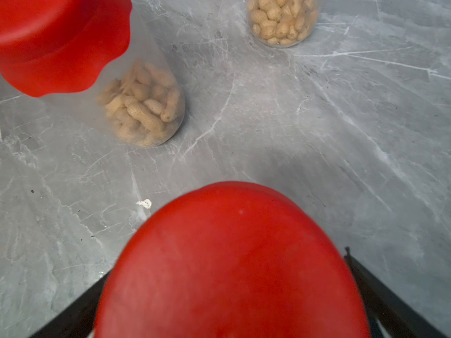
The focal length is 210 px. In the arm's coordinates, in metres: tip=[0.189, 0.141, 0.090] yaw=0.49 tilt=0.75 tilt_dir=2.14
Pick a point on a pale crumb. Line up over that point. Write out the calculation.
Pale crumb: at (145, 203)
Spot straight below the gripper: (246, 243)
Gap right in the image ≈ -0.093 m
Gap up in the image ≈ 0.030 m
Image right, in the arm's axes = (cos(yaw), sin(yaw)) = (cos(0.49), sin(0.49)) = (0.882, 0.471)
Image up, in the arm's axes = (-sin(yaw), cos(yaw)) = (-0.471, 0.882)
Move = gap right × image right + gap up × image up = -0.093 × (0.882, 0.471) + 0.030 × (-0.471, 0.882) = (-0.096, -0.017) m
New position = tip + move = (0.189, 0.141) + (-0.096, -0.017) = (0.093, 0.124) m
Distance to move = √((-0.096)² + (-0.017)²) = 0.097 m
Lined up already (within 0.02 m)? 0.097 ≥ 0.02, so no
